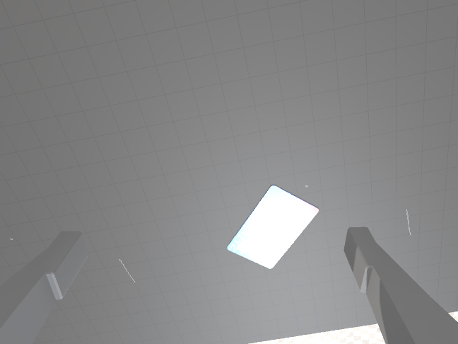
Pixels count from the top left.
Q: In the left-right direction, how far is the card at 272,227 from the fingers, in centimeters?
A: Should be 3.8 cm to the right.
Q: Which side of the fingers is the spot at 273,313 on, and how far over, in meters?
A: Looks like 0.041 m to the right.
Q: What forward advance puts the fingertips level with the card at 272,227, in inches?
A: Roughly 5.5 in.
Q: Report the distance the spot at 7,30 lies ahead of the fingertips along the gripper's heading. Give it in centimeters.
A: 14.9 cm.
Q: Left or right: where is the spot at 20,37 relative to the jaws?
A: Pretty sure it's left.
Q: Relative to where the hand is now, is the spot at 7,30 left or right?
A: The answer is left.
